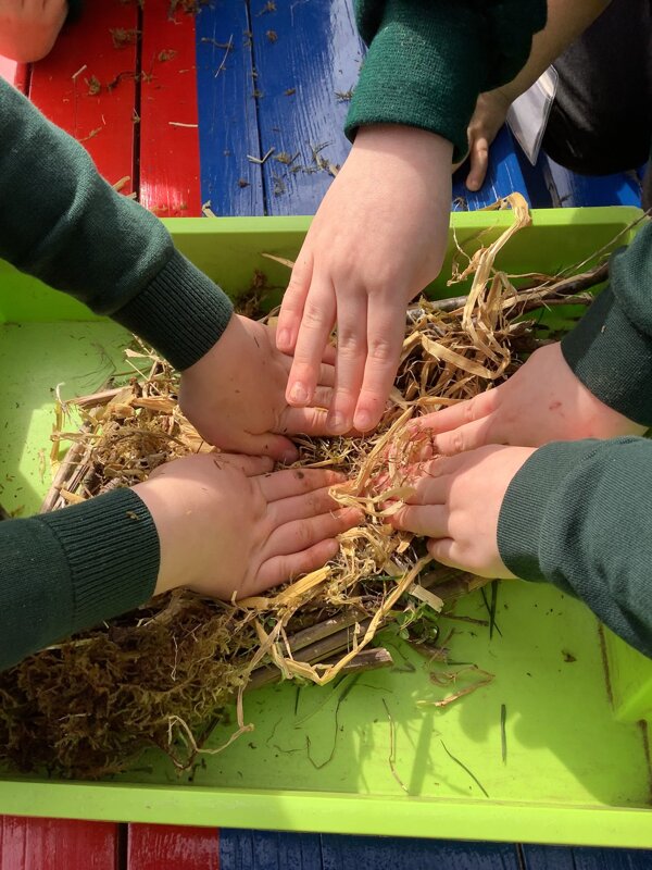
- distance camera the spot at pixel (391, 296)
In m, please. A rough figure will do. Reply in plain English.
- From the lens, the spot at pixel (391, 296) is about 0.63 m away.
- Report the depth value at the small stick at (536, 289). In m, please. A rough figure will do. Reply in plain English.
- From the lens, the small stick at (536, 289) is about 0.75 m away.
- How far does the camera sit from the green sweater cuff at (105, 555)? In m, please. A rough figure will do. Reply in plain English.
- From the viewpoint of this photo, the green sweater cuff at (105, 555) is 0.63 m away.
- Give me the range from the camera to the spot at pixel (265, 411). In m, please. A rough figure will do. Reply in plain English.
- The distance between the lens and the spot at pixel (265, 411) is 0.71 m.
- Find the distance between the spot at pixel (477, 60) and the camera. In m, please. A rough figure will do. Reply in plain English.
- The spot at pixel (477, 60) appears at a camera distance of 0.64 m.
